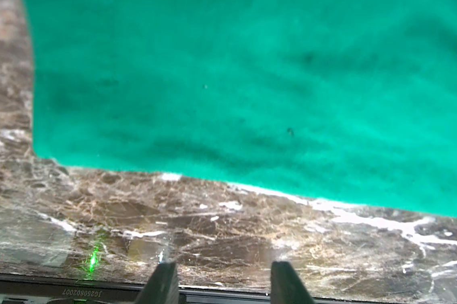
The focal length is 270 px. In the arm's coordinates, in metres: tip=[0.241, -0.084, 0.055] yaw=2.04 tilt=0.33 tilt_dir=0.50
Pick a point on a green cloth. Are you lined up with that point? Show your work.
Green cloth: pixel (344, 41)
Where the gripper would land: (222, 176)
Gap right in the picture ≈ 0.037 m
Gap up in the picture ≈ 0.061 m
Picture right, in the arm's axes = (cos(yaw), sin(yaw)) = (cos(2.04), sin(2.04)) = (-0.452, 0.892)
Picture up, in the arm's axes = (-sin(yaw), cos(yaw)) = (-0.892, -0.452)
Move = gap right × picture right + gap up × picture up = 0.037 × (-0.452, 0.892) + 0.061 × (-0.892, -0.452) = (-0.071, 0.005) m
New position = tip + move = (0.241, -0.084) + (-0.071, 0.005) = (0.170, -0.079) m
Distance to move = √((-0.071)² + 0.005²) = 0.071 m
Lined up (within 0.02 m)? 0.071 ≥ 0.02, so no
